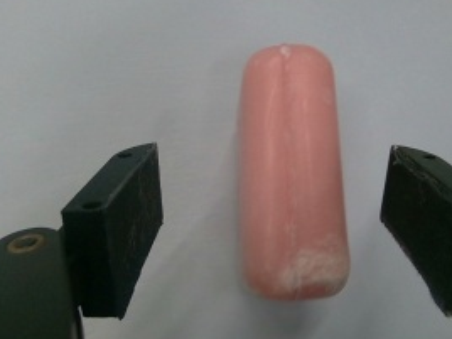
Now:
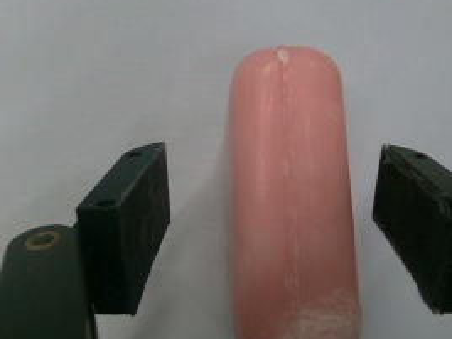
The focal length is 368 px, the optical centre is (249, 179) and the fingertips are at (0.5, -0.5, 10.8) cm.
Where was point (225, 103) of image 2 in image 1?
[235, 100]
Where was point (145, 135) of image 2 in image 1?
[163, 131]
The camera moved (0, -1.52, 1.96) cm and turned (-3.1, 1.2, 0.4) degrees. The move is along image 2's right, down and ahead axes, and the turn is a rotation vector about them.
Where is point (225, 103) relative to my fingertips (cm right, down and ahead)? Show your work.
Match in image 1: (235, 100)
Lens distortion: small
With the camera's turn undone = (235, 100) rotated by (3.1, -1.2, -0.4) degrees = (226, 79)
Disparity in y = 79 - 103 = -24 px
Pixels from centre = 79 - 179 = -100 px
Depth = (focal length × move down - pixels from centre × move ahead) / disparity = (368 × (-1.52) - (-100) × 1.96) / (-24) = (-559.36 - (-196)) / (-24) = -363.36 / (-24) = 15.1 cm
Right of the camera = (x - centre x) × depth / focal length = (225 - 249) × 15.1 / 368 = -1.0 cm
Down from the camera = (y - centre y) × depth / focal length = (103 - 179) × 15.1 / 368 = -3.1 cm
Offset = (right, down, depth) - fingertips = (-1.0, -3.1, 15.1) - (0.5, -0.5, 10.8) = (-1.5, -2.6, 4.3) cm
Between the fingers? no
